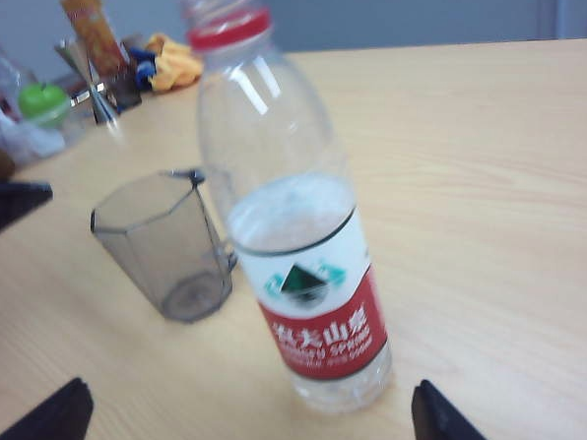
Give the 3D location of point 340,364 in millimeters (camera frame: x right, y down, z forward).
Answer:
(24, 74, 229)

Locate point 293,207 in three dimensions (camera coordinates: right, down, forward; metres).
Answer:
(0.000, -0.005, 0.181)

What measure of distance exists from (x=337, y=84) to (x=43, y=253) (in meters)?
0.49

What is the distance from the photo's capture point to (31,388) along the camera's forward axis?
1.133ft

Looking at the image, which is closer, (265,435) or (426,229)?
(265,435)

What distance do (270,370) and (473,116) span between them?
0.38 metres

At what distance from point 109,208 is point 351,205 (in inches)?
8.59

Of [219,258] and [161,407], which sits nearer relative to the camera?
[161,407]

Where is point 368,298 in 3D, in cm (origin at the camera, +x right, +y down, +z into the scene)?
(3.7, 3.9, 22.2)

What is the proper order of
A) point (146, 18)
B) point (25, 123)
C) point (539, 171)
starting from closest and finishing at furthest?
point (539, 171) → point (25, 123) → point (146, 18)

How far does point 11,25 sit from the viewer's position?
1.51 metres

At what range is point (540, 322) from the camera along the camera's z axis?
0.27m

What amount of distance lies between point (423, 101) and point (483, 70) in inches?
4.25

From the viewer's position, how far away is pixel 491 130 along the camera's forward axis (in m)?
0.48

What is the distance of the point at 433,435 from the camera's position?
89 mm

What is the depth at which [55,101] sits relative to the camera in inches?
31.27

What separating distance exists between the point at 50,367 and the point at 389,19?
2090 mm

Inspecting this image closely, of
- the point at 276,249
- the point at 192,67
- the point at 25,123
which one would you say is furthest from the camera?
the point at 192,67

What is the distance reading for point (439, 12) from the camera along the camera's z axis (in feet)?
6.28

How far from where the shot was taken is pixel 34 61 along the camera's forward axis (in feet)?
5.22

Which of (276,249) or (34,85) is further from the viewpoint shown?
(34,85)

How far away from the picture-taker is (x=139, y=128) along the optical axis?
832mm

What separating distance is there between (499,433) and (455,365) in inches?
1.76
